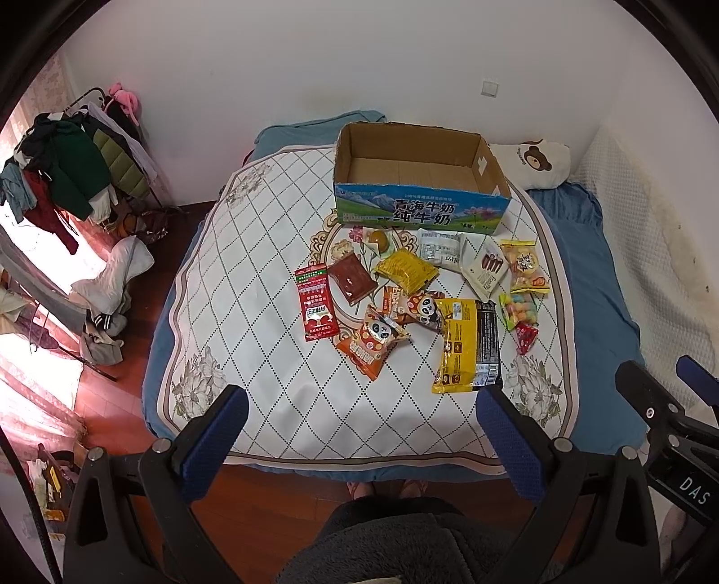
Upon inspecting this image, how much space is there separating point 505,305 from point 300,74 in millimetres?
1373

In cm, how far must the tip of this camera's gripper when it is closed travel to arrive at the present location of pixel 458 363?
31.8

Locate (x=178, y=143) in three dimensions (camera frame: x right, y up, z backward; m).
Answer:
(-1.211, 1.062, -1.287)

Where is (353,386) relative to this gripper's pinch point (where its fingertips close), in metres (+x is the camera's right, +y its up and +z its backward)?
(-0.013, -0.092, -0.286)

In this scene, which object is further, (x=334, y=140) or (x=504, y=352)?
(x=334, y=140)

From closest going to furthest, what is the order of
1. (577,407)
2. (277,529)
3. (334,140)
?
(577,407)
(277,529)
(334,140)

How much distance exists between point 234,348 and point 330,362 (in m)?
0.168

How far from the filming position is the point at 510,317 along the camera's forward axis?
1.481ft

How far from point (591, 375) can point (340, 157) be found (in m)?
1.006

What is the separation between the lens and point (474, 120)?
111.0 cm

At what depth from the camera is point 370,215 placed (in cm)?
49.8

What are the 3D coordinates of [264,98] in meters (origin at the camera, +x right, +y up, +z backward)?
(-0.518, 1.095, -1.095)

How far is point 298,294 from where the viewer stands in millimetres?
480

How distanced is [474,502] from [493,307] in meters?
0.990

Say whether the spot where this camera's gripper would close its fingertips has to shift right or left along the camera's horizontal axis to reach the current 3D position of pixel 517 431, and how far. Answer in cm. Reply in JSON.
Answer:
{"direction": "right", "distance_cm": 5.3}

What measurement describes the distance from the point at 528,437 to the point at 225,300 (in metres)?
0.499

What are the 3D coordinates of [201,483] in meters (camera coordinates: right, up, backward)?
(-0.054, -0.060, -0.066)

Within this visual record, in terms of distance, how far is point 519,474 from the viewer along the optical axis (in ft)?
0.227

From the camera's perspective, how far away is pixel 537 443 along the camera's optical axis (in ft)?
0.223

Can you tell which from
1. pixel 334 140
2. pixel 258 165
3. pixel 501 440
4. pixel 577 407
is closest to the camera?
pixel 501 440

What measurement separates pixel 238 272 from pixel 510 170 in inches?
49.46

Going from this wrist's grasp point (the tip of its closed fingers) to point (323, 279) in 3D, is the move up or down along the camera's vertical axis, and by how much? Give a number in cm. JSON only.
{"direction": "up", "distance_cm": 8.0}

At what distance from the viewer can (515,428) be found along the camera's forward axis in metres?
0.078

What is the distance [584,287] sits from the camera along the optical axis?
0.831 m

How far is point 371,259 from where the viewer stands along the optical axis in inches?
19.75

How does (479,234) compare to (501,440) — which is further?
(479,234)

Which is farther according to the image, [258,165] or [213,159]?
[213,159]
